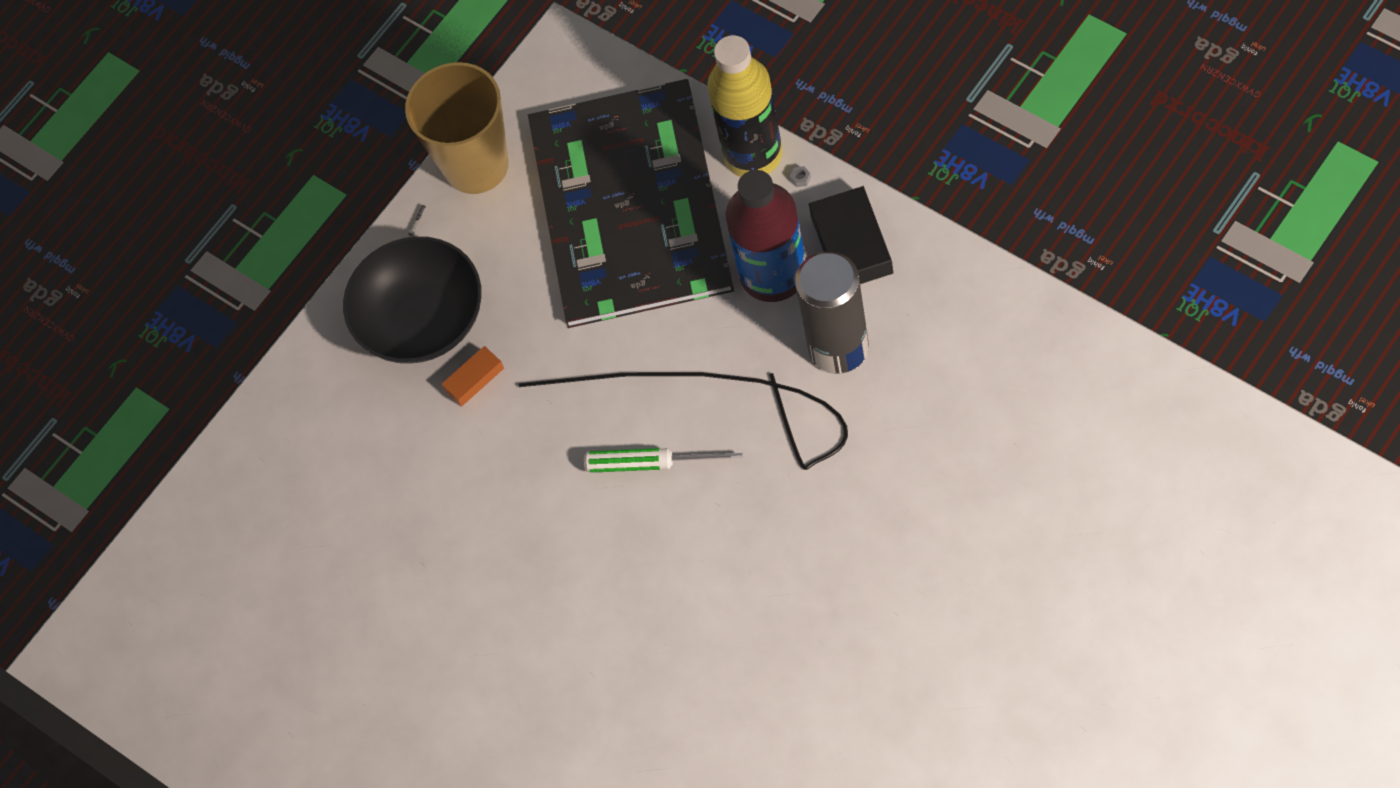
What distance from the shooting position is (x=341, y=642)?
238.1cm

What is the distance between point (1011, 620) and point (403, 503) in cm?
53.6

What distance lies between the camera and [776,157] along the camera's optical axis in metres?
2.519

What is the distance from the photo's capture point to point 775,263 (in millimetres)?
2409

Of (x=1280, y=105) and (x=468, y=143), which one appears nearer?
(x=468, y=143)

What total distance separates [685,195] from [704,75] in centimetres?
80.2

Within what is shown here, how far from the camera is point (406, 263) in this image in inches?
99.08

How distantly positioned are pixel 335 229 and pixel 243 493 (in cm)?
85.7

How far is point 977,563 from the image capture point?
2342mm

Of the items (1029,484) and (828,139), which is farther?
(828,139)

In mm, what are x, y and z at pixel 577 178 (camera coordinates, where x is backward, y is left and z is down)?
(-2537, 111, -195)

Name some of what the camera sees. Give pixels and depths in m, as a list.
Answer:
- can (832, 312): 2.325 m
- box (852, 232): 2.463 m

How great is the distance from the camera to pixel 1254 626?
2.289 meters

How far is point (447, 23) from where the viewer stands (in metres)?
3.370

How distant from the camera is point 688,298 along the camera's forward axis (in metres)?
2.481

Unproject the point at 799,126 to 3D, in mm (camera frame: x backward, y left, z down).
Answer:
(-3248, -116, -311)

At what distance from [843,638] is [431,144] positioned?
0.568 m

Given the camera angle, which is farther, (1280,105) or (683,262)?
(1280,105)
